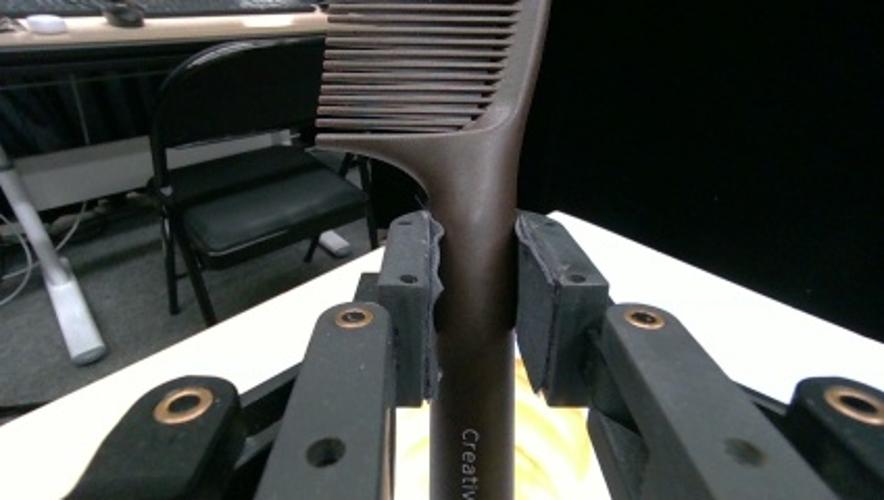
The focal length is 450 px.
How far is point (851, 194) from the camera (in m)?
0.792
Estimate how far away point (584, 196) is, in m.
1.210
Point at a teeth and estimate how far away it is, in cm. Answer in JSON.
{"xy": [415, 55], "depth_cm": 10.1}
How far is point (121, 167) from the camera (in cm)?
133.1
